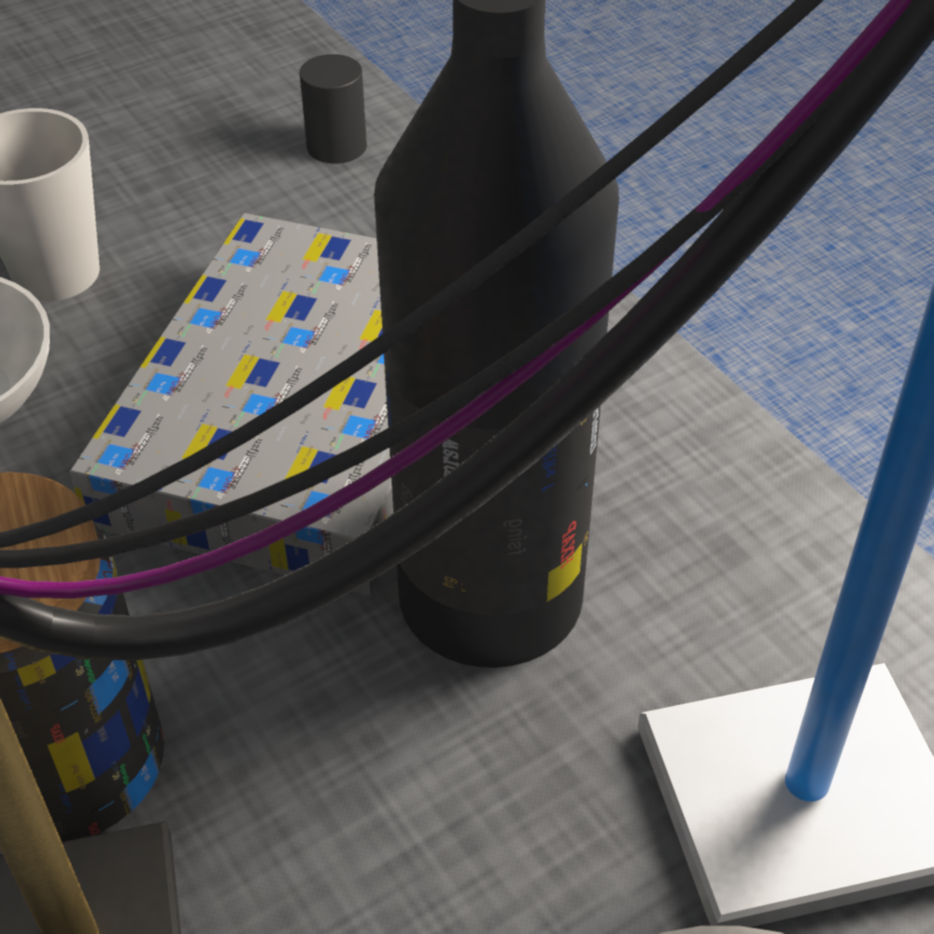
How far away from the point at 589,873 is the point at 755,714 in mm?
101

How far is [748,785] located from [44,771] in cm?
28.3

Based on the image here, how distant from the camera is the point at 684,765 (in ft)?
1.99

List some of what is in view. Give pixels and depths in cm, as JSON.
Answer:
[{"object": "cup", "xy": [47, 205], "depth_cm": 77.8}, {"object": "bottle", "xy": [430, 235], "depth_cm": 49.0}]

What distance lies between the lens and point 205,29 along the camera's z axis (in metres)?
1.04

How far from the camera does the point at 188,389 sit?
0.72 m

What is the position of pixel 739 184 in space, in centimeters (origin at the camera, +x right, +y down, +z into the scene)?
(6.7, -7.0, 35.6)

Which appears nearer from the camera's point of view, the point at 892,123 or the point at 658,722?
the point at 658,722

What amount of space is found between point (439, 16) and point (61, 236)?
193.8 cm

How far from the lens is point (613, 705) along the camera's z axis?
0.64m

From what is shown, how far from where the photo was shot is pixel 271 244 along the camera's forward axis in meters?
0.80

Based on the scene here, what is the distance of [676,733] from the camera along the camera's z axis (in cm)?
61.6

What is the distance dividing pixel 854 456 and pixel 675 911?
1.36 metres

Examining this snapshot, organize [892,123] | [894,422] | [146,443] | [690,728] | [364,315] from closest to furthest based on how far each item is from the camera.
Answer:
[894,422] → [690,728] → [146,443] → [364,315] → [892,123]

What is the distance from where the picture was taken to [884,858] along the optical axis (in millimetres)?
576

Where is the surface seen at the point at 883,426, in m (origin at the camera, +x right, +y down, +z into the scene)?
(0.546, -0.053, 1.892)

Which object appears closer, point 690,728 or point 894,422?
point 894,422

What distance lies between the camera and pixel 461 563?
1.988 ft
